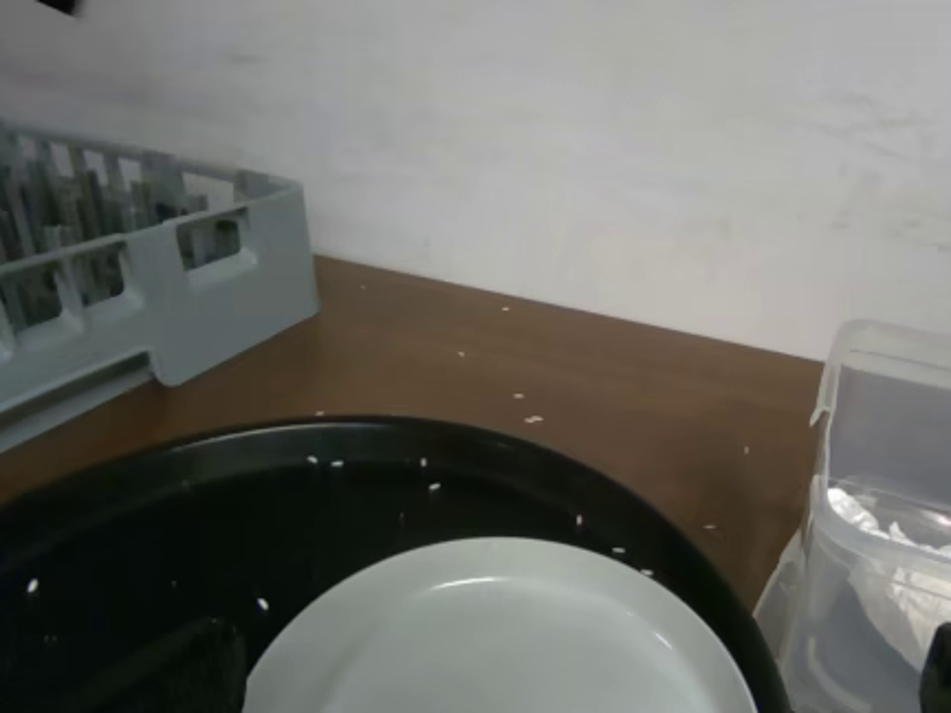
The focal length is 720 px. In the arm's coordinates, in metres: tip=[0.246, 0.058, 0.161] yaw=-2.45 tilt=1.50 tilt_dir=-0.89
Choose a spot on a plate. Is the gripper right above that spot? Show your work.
Plate: at (500, 667)
Where the gripper would land: below the picture
Gap right in the picture ≈ -0.016 m
Gap up in the picture ≈ 0.134 m
Picture right, in the arm's axes = (cos(yaw), sin(yaw)) = (cos(-2.45), sin(-2.45)) = (-0.770, -0.638)
Picture up, in the arm's axes = (-sin(yaw), cos(yaw)) = (0.638, -0.770)
Move = gap right * picture right + gap up * picture up = -0.016 * (-0.770, -0.638) + 0.134 * (0.638, -0.770) = (0.098, -0.093) m
New position = tip + move = (0.246, 0.058) + (0.098, -0.093) = (0.344, -0.035) m
Length of the move = sqrt(0.098^2 + (-0.093)^2) = 0.135 m
Lined up (within 0.02 m)? 0.135 >= 0.02, so no
